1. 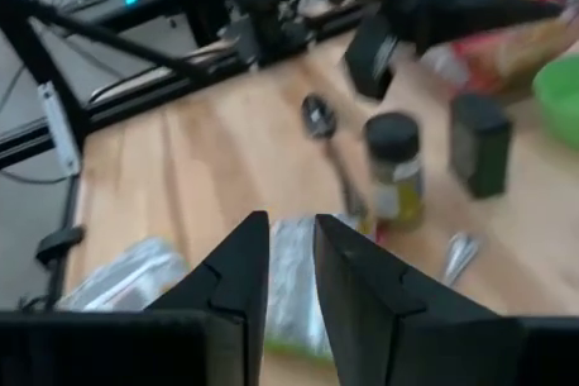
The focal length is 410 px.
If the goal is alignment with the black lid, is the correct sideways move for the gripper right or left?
right
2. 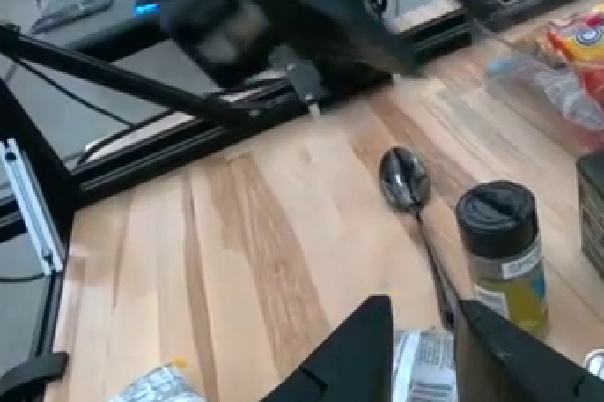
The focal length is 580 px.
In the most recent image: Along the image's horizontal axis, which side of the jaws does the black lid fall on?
right
